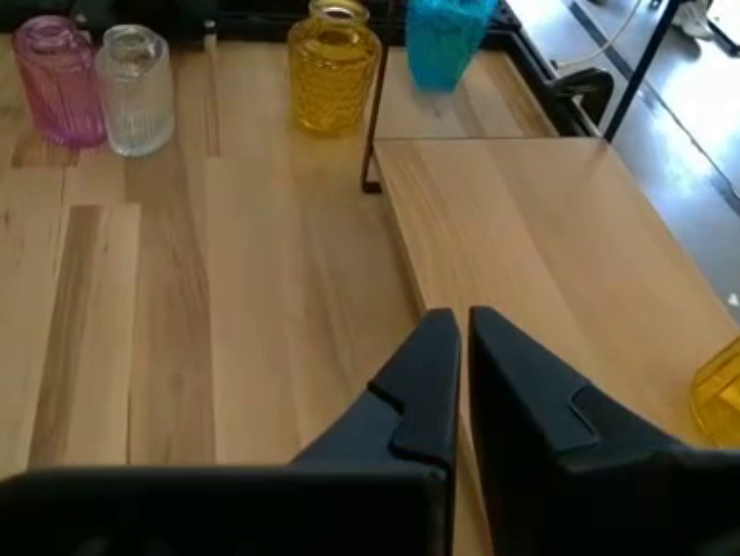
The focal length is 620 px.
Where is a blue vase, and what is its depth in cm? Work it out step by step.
Position in the image: (449, 12)
Edge pixels: (409, 11), (478, 42)
Span in pixels = √((478 − 409)² + (42 − 11)²) = 76 px
True span ≈ 6.6 cm
Distance from the camera = focal length × true span / span in pixels = 620 × 6.6 / 76 = 53.8 cm
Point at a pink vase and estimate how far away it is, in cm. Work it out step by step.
Position in the image: (52, 46)
Edge pixels: (44, 15), (77, 146)
Span in pixels = √((77 − 44)² + (146 − 15)²) = 135 px
True span ≈ 9.2 cm
Distance from the camera = focal length × true span / span in pixels = 620 × 9.2 / 135 = 42.3 cm
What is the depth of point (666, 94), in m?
2.501
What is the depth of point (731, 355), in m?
0.316
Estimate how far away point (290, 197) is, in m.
0.461
